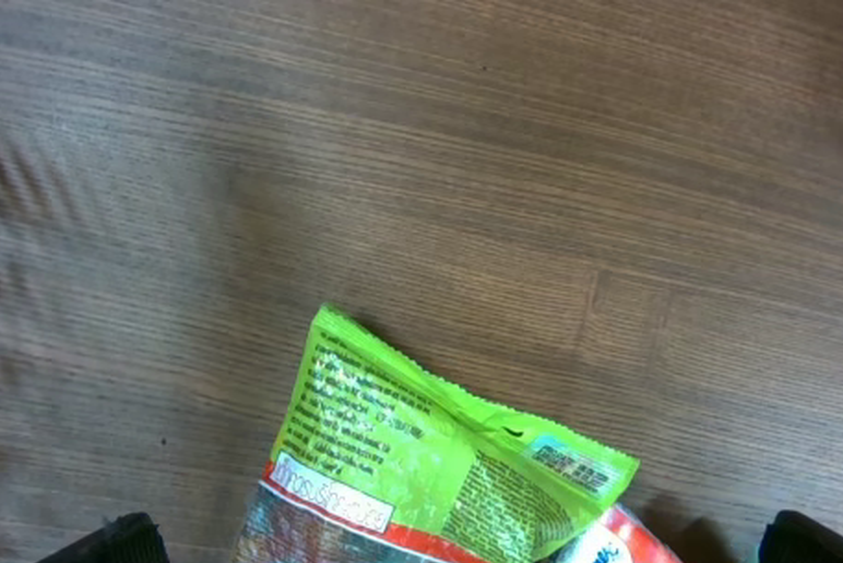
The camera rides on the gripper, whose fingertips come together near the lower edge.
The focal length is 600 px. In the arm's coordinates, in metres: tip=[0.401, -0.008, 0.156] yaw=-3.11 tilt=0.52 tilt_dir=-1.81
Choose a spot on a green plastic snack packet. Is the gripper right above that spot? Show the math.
Green plastic snack packet: at (410, 480)
Where the gripper would land: (411, 438)
Error right in the picture ≈ 0.000 m
Error up in the picture ≈ -0.015 m
Picture right, in the arm's axes = (cos(yaw), sin(yaw)) = (cos(-3.11), sin(-3.11)) = (-1.000, -0.032)
Picture up, in the arm's axes = (-sin(yaw), cos(yaw)) = (0.032, -1.000)
Move = error right × picture right + error up × picture up = 0.000 × (-1.000, -0.032) + (-0.015) × (0.032, -1.000) = (0.000, 0.015) m
Goal = tip + move = (0.401, -0.008) + (0.000, 0.015) = (0.401, 0.007) m
Length of the move = √(0.000² + 0.015²) = 0.015 m
Lined up (within 0.02 m)? 0.015 < 0.02, so yes
